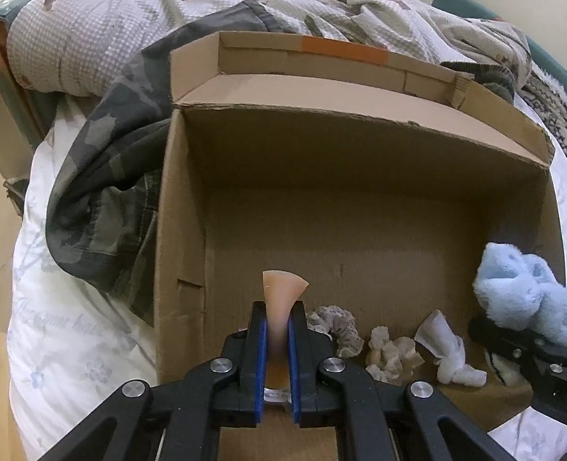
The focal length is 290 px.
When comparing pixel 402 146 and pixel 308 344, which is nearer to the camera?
pixel 308 344

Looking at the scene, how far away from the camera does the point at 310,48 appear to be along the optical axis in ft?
0.845

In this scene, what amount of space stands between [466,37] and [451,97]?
54.0cm

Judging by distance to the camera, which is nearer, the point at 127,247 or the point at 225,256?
the point at 127,247

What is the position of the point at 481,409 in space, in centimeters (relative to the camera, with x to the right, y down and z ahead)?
(14.3, 12.7, 13.7)

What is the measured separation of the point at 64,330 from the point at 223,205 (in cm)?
18.0

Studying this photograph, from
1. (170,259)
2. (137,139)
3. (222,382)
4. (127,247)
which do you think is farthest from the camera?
(137,139)

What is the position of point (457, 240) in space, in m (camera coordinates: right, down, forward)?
(0.170, 0.009, 0.242)

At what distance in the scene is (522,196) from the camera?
19.1 centimetres

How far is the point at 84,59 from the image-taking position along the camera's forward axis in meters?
0.233

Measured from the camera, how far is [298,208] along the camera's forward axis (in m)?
0.229

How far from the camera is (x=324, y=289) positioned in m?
0.216

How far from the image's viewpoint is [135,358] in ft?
0.600

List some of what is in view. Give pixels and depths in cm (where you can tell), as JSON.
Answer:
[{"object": "rumpled quilt", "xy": [143, 12], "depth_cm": 26.8}, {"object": "camouflage garment", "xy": [110, 179], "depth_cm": 19.9}, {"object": "open cardboard box", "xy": [328, 142], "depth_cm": 15.9}, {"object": "plush", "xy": [532, 299]}]

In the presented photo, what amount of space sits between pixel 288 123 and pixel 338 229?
112 mm

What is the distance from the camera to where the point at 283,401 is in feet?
0.579

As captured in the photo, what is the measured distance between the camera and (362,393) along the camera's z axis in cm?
6.1

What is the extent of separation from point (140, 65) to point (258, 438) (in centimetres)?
33.3
